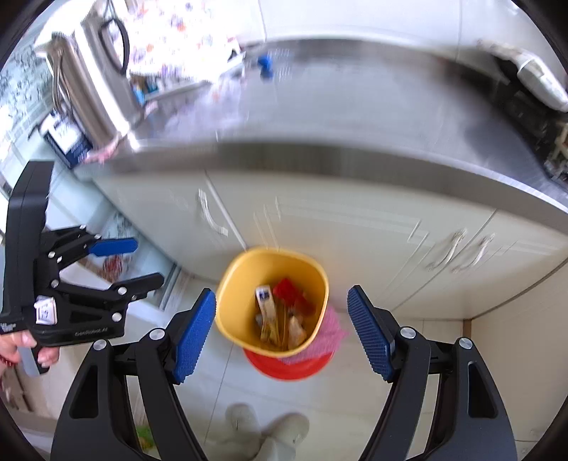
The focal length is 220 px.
Farther one, the surface at (415, 284) or the surface at (194, 93)?
The surface at (415, 284)
Is the surface at (365, 188) less than 17 centimeters out from the lens?
No
Is the surface at (287, 303) further back in the scene than the surface at (425, 328)?
No
Depth ordering question: the surface at (449, 180) in front of the surface at (154, 209) relative to the camera?
Yes
Distance of the surface at (425, 328) relative to the surface at (365, 188)?
81.1 centimeters
